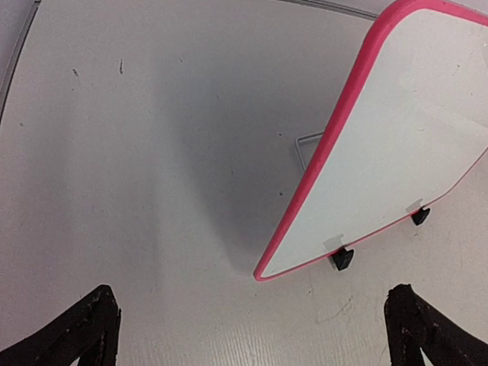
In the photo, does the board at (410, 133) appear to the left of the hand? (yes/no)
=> No
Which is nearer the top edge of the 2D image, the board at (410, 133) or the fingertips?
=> The board at (410, 133)
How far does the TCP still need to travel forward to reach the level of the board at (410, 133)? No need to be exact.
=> ~0.11m
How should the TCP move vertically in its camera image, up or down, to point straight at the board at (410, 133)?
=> Up
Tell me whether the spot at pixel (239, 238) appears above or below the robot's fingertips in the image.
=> Above
